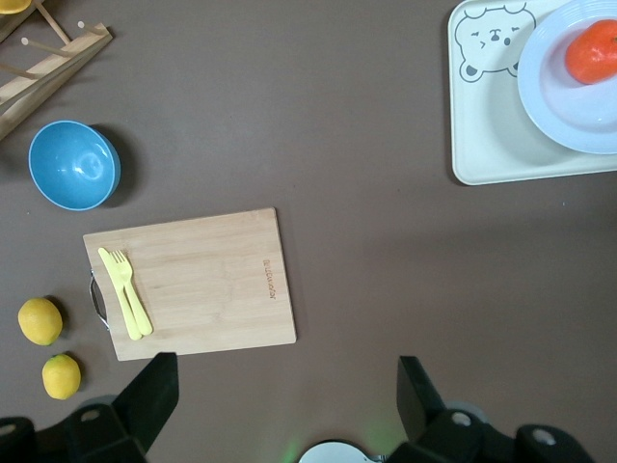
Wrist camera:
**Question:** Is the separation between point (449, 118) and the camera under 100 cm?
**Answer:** Yes

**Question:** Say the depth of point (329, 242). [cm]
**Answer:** It's roughly 62.3 cm from the lens.

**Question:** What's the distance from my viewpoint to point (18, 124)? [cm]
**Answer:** 60.4 cm.

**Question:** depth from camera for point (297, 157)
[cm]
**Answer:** 59.6 cm from the camera.

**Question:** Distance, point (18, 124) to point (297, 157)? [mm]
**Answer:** The distance is about 458 mm.

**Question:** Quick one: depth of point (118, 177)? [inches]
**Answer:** Estimated at 23.2 in.

